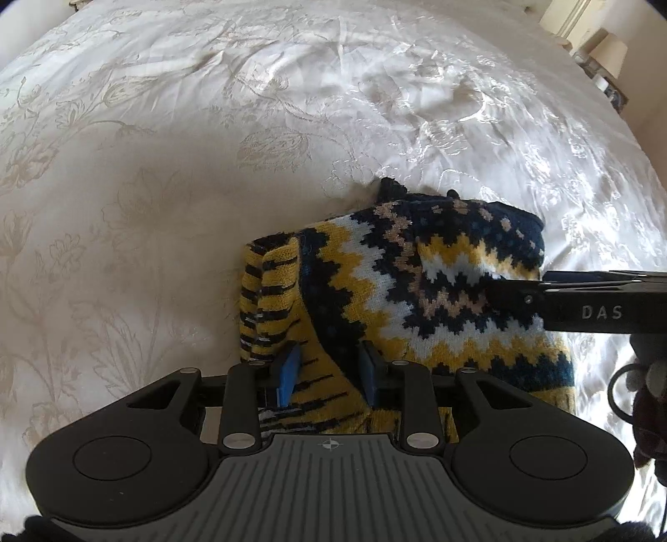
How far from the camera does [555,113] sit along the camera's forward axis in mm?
419

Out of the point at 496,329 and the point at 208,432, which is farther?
the point at 496,329

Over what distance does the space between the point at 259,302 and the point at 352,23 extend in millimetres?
467

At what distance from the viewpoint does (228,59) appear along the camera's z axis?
0.828 ft

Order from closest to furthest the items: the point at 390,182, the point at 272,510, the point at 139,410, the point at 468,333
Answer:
the point at 272,510, the point at 139,410, the point at 468,333, the point at 390,182

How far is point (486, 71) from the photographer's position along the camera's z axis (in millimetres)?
399

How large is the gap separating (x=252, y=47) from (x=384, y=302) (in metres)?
0.320

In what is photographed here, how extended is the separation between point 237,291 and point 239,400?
94mm

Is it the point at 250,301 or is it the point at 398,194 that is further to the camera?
the point at 398,194

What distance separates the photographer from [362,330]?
0.490 feet

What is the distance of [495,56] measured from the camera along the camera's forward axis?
1.541 feet

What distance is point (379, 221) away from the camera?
0.172 m

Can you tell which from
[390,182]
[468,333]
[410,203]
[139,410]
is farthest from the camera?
[390,182]

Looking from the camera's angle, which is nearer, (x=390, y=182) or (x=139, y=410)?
(x=139, y=410)

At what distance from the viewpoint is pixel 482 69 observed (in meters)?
0.401

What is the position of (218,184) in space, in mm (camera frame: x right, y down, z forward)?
(-72, -61, 187)

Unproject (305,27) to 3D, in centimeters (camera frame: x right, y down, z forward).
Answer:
(-3.3, -34.5, 32.2)

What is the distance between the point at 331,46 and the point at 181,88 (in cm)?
19.8

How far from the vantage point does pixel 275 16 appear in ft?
1.071

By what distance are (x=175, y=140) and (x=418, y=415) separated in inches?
9.03

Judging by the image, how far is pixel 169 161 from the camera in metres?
0.185

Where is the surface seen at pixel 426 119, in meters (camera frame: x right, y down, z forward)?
(0.097, -0.160, 0.273)

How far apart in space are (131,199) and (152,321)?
0.085 meters
